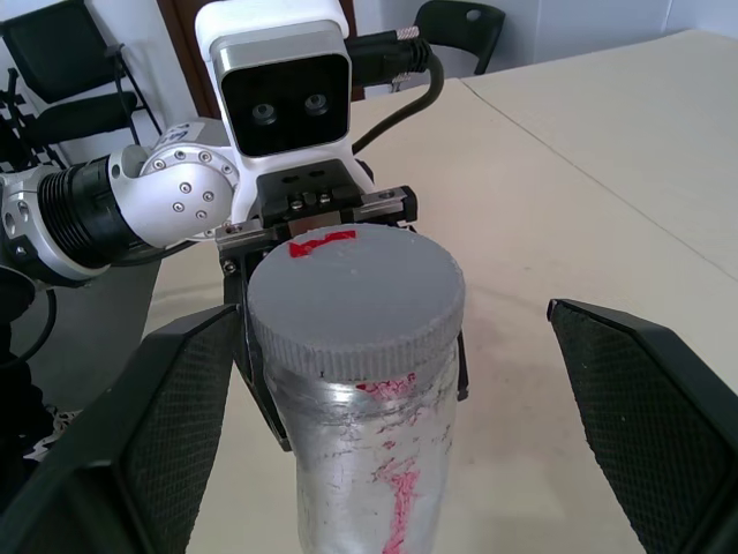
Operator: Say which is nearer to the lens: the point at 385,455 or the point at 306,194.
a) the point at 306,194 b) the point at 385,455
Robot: b
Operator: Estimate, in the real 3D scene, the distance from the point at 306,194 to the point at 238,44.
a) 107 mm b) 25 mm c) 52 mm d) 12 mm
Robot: c
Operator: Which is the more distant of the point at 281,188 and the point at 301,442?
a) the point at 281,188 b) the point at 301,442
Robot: a
